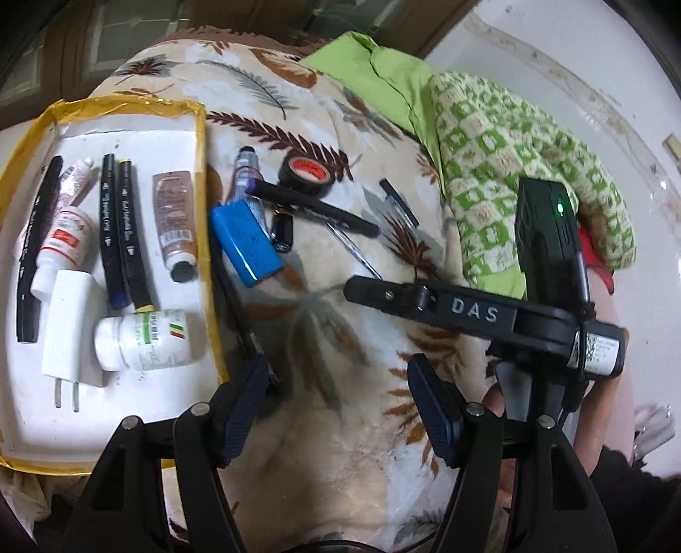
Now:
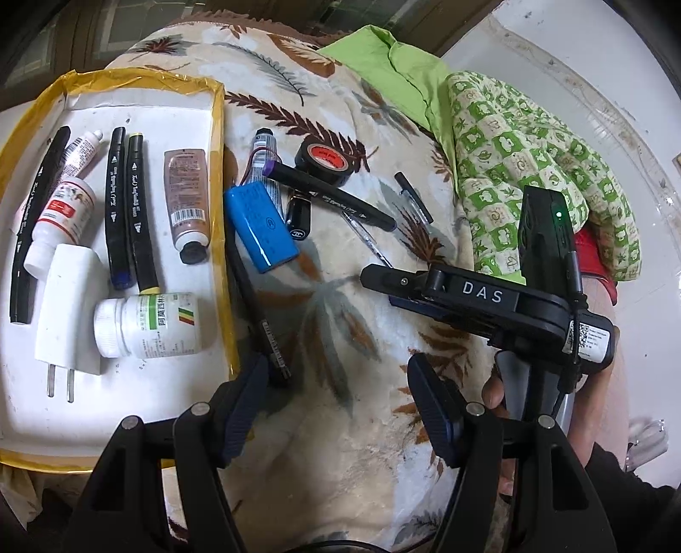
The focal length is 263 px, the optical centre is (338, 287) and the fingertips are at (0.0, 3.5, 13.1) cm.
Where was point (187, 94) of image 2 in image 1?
[171, 117]
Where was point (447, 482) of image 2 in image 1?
[446, 482]
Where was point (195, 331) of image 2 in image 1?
[186, 344]
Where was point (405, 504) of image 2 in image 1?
[399, 503]
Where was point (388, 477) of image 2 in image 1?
[380, 478]
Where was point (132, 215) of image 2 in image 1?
[124, 238]
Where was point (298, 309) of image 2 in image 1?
[284, 320]
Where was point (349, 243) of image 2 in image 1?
[333, 253]
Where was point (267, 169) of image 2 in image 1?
[249, 188]
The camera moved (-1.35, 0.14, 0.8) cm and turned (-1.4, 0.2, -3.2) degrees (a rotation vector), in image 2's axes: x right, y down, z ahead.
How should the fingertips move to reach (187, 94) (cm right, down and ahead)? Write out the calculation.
Match in image 1: (171, 117)
Lens distortion: too large to triangulate
Estimated depth ≈ 17.0 cm
Right of the camera ≈ -14.5 cm
Down from the camera ≈ -18.6 cm
From the fingertips = (right, down, depth) − fingertips = (-14.5, -18.6, 17.0) − (0.0, 3.5, 13.1) = (-14.5, -22.1, 3.9) cm
Would closing now pinch that exact spot? no
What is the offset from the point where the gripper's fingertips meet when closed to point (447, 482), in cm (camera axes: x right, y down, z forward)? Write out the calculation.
Match in image 1: (446, 482)
Lens distortion: too large to triangulate
Estimated depth ≈ 18.3 cm
Right of the camera ≈ 10.5 cm
Down from the camera ≈ 18.7 cm
From the fingertips = (right, down, depth) − fingertips = (10.5, 18.7, 18.3) − (0.0, 3.5, 13.1) = (10.5, 15.2, 5.2) cm
Would closing now pinch that exact spot? no
